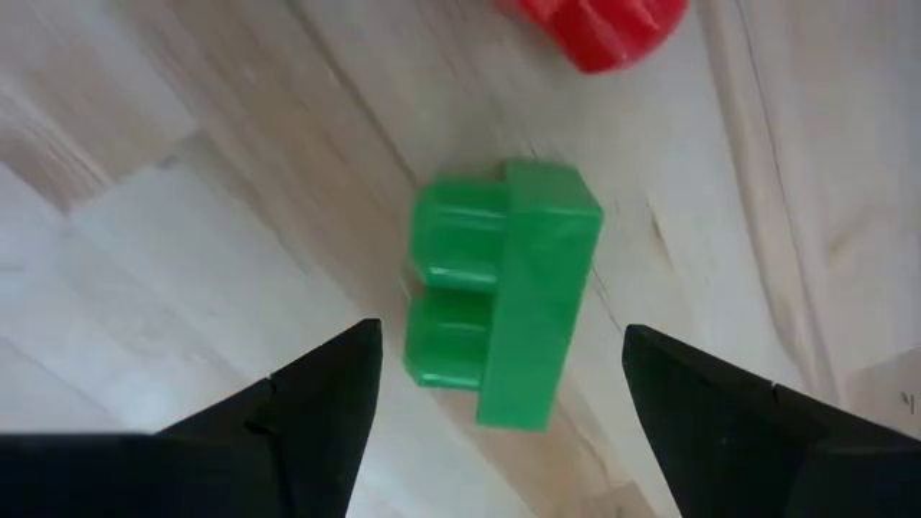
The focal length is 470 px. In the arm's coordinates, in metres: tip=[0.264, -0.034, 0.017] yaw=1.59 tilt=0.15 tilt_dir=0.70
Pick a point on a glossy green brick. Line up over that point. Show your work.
Glossy green brick: pixel (504, 294)
Spot straight below the gripper: (505, 340)
Gap right in the image ≈ -0.002 m
Gap up in the image ≈ 0.013 m
Image right, in the arm's axes = (cos(yaw), sin(yaw)) = (cos(1.59), sin(1.59)) = (-0.019, 1.000)
Image up, in the arm's axes = (-sin(yaw), cos(yaw)) = (-1.000, -0.019)
Move = gap right × image right + gap up × image up = -0.002 × (-0.019, 1.000) + 0.013 × (-1.000, -0.019) = (-0.013, -0.002) m
New position = tip + move = (0.264, -0.034) + (-0.013, -0.002) = (0.251, -0.036) m
Length of the move = √((-0.013)² + (-0.002)²) = 0.013 m
Already lined up (within 0.02 m)? 0.013 < 0.02, so yes
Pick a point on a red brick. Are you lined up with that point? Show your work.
Red brick: pixel (605, 30)
Spot straight below the gripper: (505, 340)
Gap right in the image ≈ 0.014 m
Gap up in the image ≈ 0.065 m
Image right, in the arm's axes = (cos(yaw), sin(yaw)) = (cos(1.59), sin(1.59)) = (-0.019, 1.000)
Image up, in the arm's axes = (-sin(yaw), cos(yaw)) = (-1.000, -0.019)
Move = gap right × image right + gap up × image up = 0.014 × (-0.019, 1.000) + 0.065 × (-1.000, -0.019) = (-0.065, 0.013) m
New position = tip + move = (0.264, -0.034) + (-0.065, 0.013) = (0.199, -0.021) m
Length of the move = √((-0.065)² + 0.013²) = 0.066 m
Lined up (within 0.02 m)? 0.066 ≥ 0.02, so no
